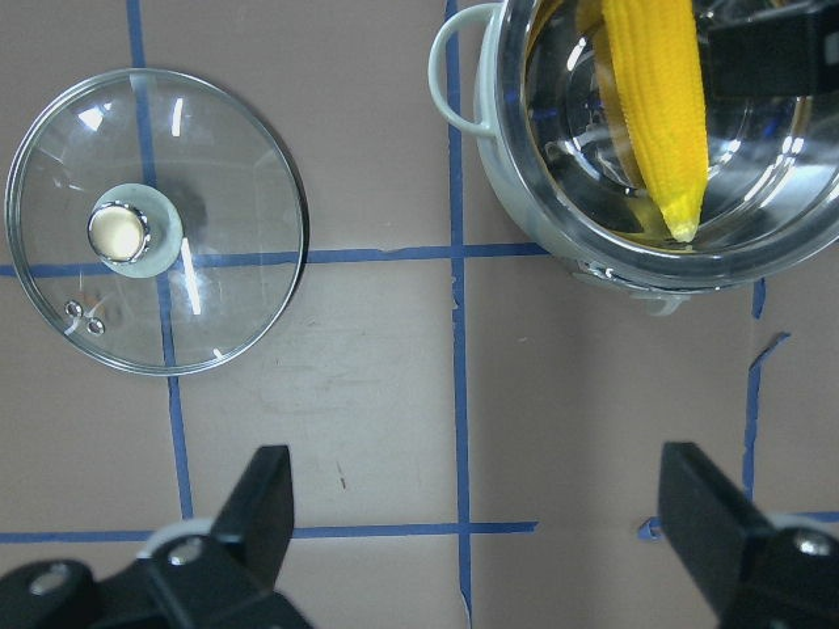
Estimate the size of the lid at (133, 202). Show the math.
True size ~ 23.7 cm
Edges: (43, 112), (264, 332)
Apparent size = sqrt((264 - 43)**2 + (332 - 112)**2) = 312 px
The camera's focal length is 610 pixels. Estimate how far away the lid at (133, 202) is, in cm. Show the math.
Distance from the camera = focal length * true size / apparent size = 610 * 23.7 / 312 = 46.3 cm
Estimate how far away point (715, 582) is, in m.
0.116
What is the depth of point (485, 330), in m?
0.497
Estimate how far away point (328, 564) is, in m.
0.535
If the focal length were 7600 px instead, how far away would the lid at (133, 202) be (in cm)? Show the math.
Distance from the camera = focal length * true size / apparent size = 7600 * 23.7 / 312 = 577.3 cm
